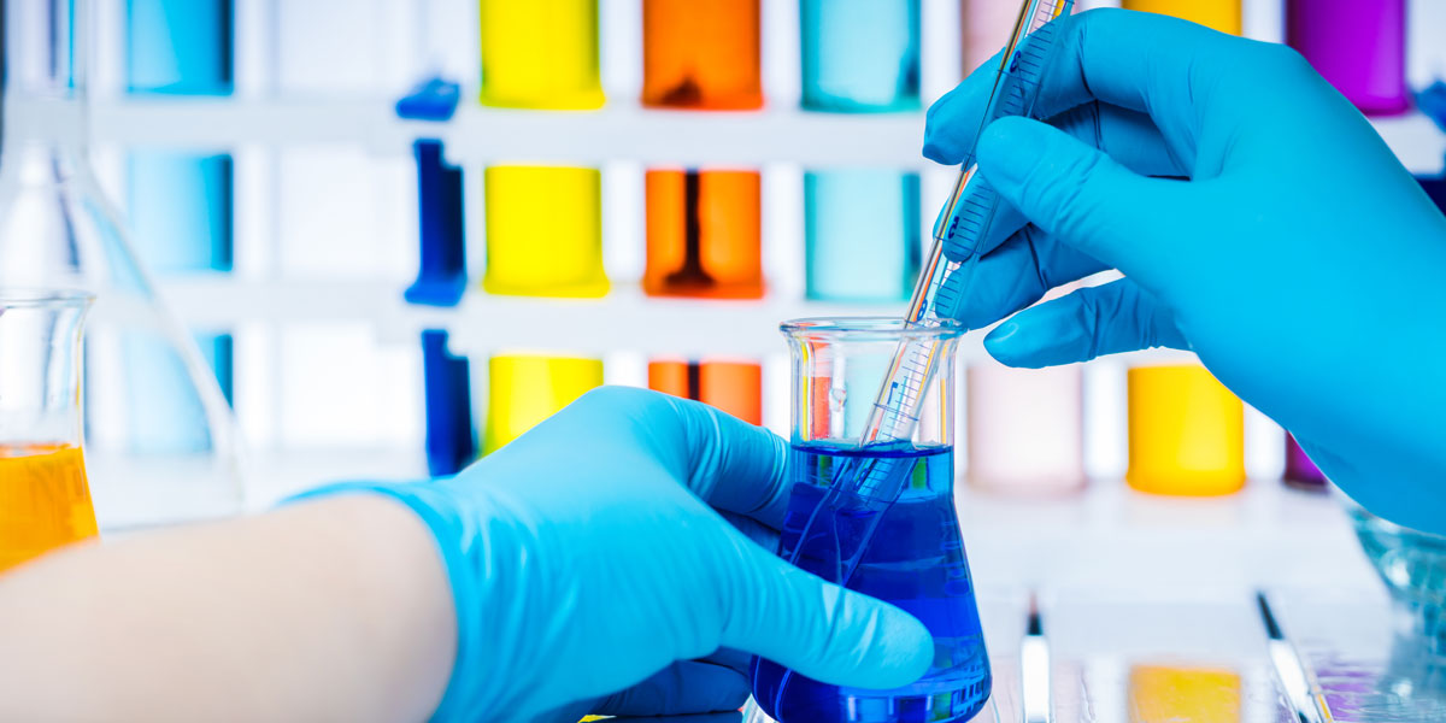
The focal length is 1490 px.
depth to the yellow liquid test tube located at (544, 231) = 45.2 cm
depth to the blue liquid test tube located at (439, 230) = 46.0 cm
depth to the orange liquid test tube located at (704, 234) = 45.5 cm
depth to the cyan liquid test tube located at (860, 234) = 44.5 cm
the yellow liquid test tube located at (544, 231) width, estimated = 3.6 cm
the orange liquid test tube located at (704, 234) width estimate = 3.4 cm
